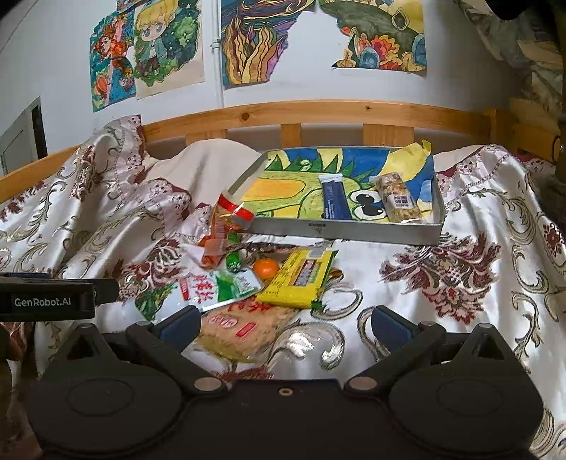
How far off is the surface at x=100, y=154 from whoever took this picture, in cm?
46 cm.
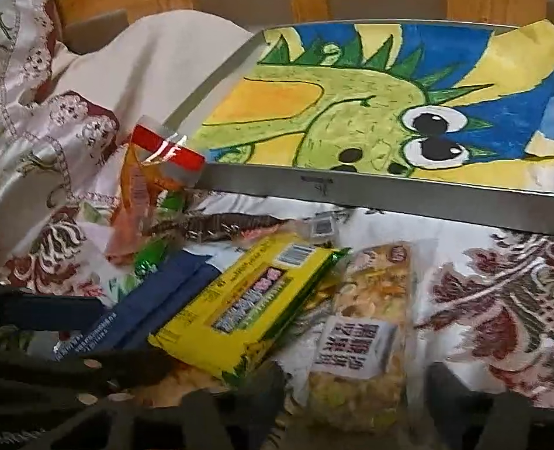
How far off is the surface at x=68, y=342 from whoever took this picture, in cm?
22 cm.
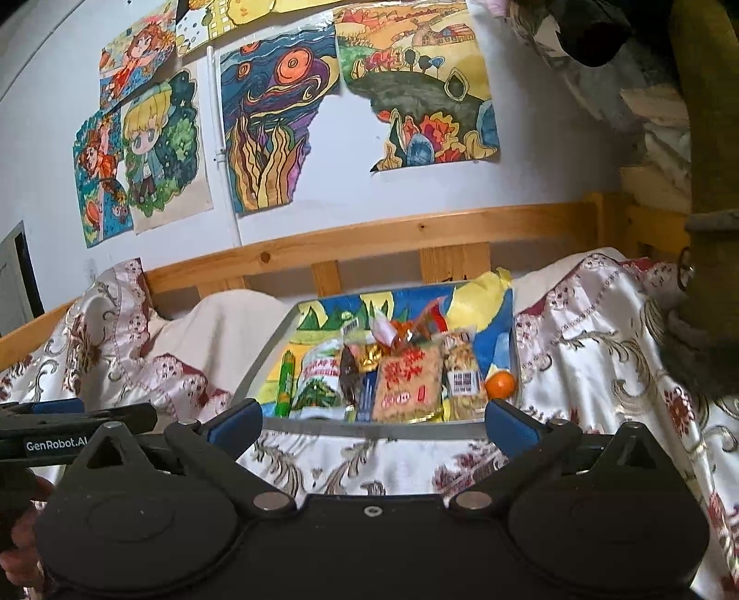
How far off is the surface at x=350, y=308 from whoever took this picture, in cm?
56 cm.
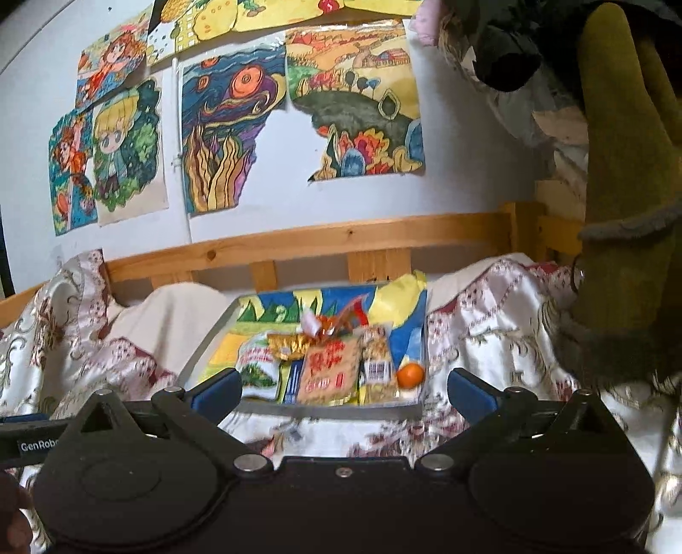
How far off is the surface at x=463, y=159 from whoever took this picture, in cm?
58 cm.
